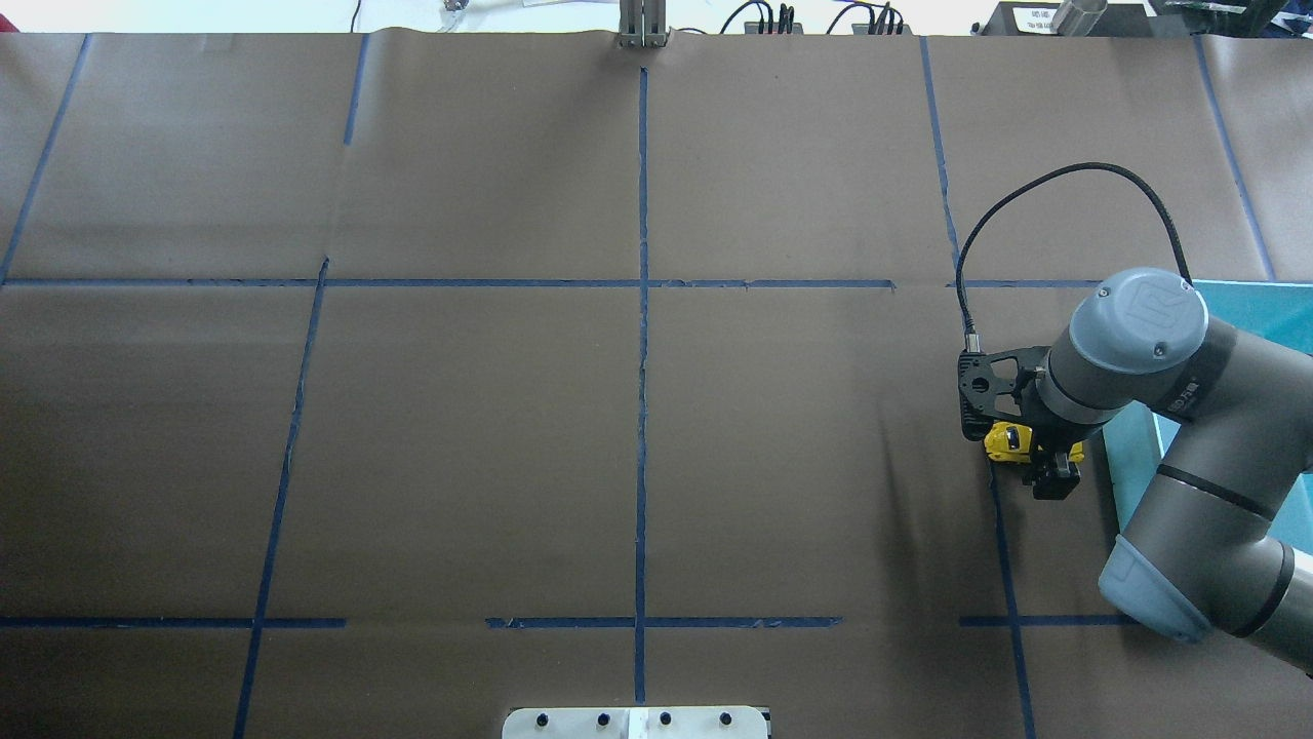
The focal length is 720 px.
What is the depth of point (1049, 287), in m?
0.899
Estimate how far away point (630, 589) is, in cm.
76.5
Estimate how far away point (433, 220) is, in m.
0.930
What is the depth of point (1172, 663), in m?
0.747
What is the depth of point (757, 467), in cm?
81.9
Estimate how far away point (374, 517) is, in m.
0.793
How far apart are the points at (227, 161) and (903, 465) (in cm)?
94.7
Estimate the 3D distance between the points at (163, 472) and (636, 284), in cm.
58.0
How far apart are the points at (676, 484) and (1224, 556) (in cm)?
48.5
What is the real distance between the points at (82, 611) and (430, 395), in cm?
41.5
